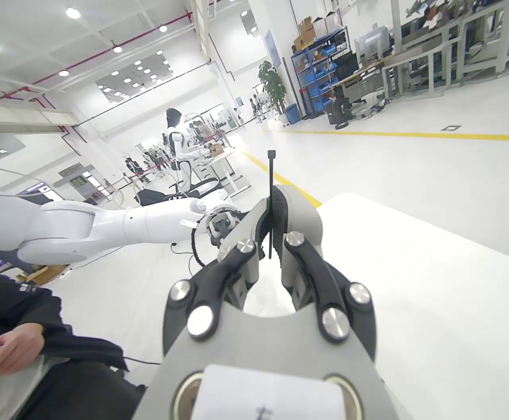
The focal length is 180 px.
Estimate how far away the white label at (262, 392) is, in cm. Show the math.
True size ~ 3.6 cm
Edge pixels: (198, 392), (341, 392)
Size in pixels = 341 - 198 = 143 px
Distance from the camera = focal length * true size / size in pixels = 180 * 3.6 / 143 = 4.5 cm
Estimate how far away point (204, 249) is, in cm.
196.3
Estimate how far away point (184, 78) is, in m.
6.019
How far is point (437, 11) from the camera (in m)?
2.444
